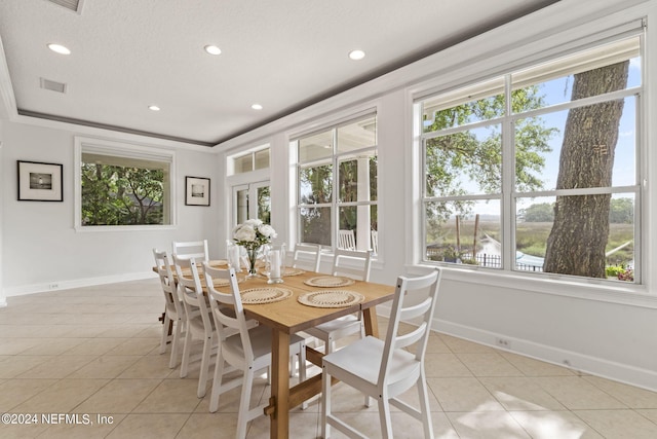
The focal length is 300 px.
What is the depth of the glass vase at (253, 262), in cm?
256.8
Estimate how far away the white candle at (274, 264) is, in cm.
234.1
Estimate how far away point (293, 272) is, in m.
2.76
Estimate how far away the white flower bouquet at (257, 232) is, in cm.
247.7
